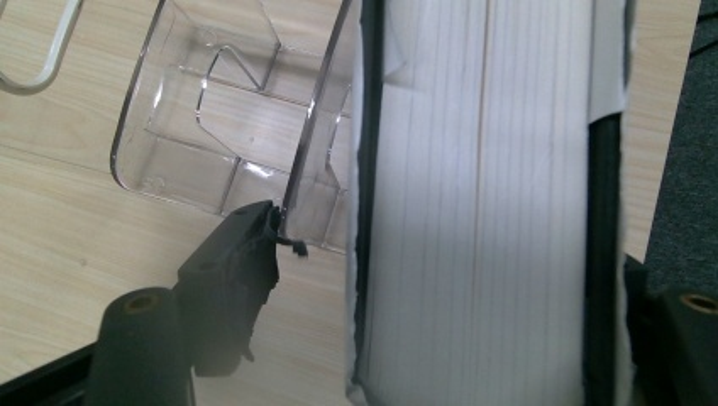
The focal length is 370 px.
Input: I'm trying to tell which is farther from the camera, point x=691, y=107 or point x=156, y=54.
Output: point x=691, y=107
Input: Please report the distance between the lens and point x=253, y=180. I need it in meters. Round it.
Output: 0.28 metres
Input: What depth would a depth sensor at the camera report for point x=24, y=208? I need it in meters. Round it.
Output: 0.29 metres
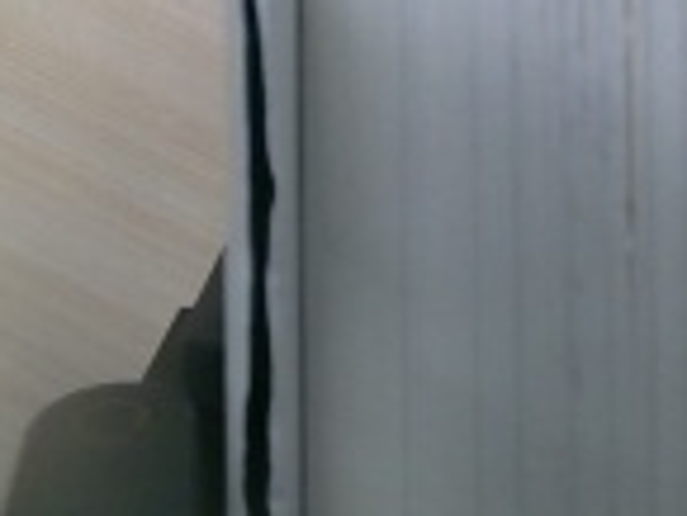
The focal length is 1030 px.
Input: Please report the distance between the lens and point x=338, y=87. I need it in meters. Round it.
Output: 0.06 metres
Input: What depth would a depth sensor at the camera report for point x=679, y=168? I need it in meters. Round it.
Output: 0.06 metres
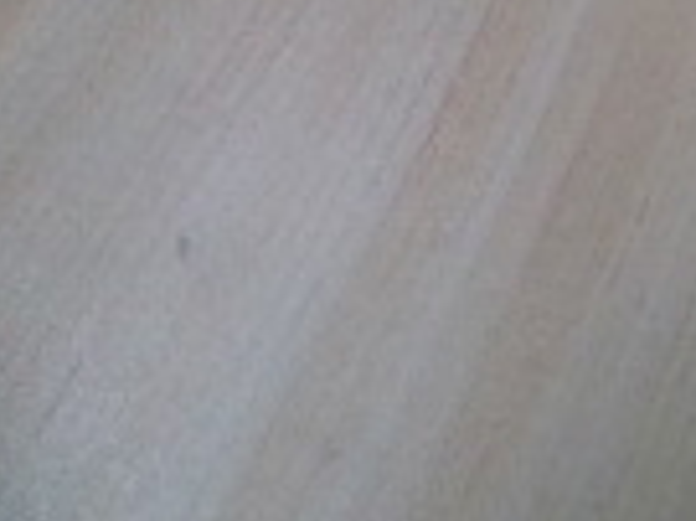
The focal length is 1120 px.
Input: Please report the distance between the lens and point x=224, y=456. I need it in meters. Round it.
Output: 0.10 metres
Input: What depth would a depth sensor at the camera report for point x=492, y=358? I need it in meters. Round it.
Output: 0.11 metres
